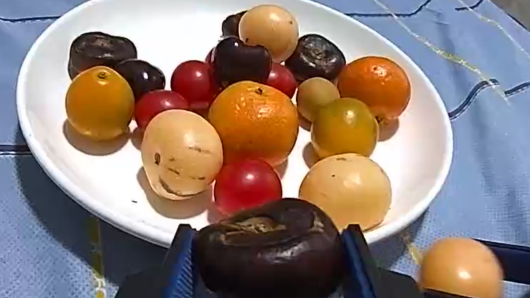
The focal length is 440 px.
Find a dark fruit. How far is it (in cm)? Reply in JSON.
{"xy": [271, 263], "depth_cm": 10.3}
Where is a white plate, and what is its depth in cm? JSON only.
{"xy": [172, 23], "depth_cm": 32.0}
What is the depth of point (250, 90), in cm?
21.5
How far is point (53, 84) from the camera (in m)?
0.231
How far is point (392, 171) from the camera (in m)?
0.246
